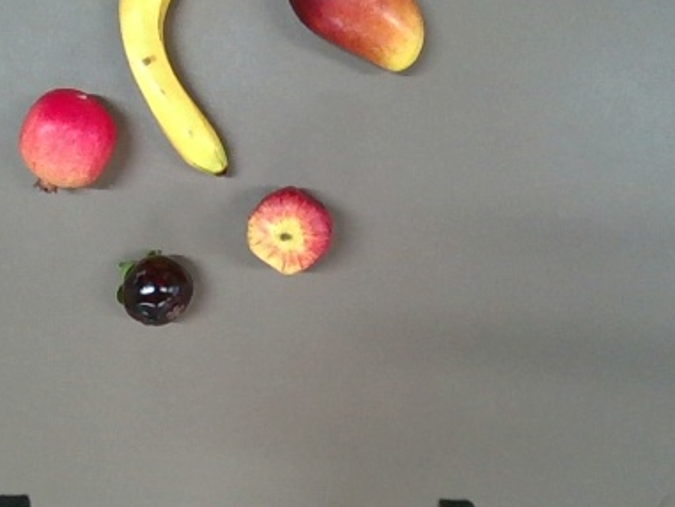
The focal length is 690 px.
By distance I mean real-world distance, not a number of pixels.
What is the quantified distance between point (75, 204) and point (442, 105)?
328mm

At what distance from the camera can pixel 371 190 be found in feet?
1.947

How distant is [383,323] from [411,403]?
79 mm

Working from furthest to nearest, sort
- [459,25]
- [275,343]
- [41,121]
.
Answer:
[275,343] → [459,25] → [41,121]

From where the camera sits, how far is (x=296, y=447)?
0.632 meters

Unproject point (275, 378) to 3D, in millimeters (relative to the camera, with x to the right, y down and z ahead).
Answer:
(-57, 114, 621)

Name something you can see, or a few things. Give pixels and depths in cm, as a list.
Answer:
- apple (289, 229): 53.6 cm
- banana (163, 57): 54.3 cm

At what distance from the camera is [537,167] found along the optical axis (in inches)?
23.31

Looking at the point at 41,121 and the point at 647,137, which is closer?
the point at 41,121

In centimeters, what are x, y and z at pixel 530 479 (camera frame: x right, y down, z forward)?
(17.6, 20.8, 63.9)

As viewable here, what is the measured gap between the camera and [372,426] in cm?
62.9

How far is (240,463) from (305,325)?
0.149m

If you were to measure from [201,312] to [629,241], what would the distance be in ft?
1.229

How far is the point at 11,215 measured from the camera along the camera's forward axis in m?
0.593

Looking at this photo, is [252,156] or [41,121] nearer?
[41,121]

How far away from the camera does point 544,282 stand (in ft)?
1.996

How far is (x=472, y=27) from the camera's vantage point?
57.2 centimetres

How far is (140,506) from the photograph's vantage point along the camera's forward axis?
64.2 cm
